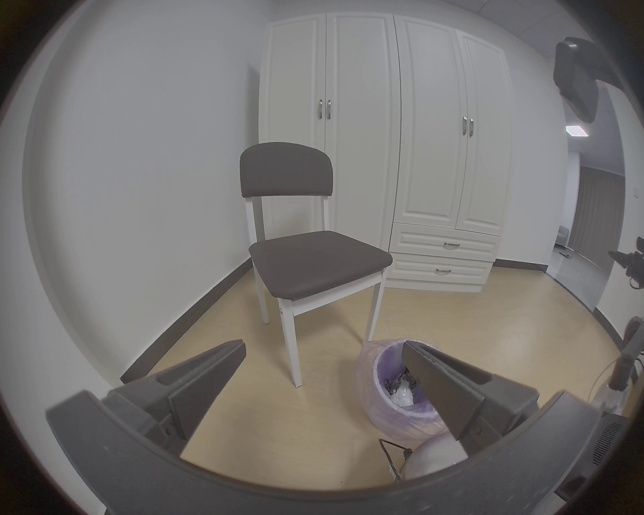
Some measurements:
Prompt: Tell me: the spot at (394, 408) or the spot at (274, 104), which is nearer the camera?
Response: The spot at (394, 408).

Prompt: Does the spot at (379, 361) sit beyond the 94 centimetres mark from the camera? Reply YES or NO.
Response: NO.

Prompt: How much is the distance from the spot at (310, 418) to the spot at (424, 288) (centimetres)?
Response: 103.1 centimetres.

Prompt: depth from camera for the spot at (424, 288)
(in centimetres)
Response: 108.0 centimetres.

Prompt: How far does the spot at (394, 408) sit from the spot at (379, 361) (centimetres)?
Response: 13.8 centimetres.

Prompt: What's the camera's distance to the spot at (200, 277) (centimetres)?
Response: 82.4 centimetres.

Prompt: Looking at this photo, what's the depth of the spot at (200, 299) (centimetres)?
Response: 81.4 centimetres.

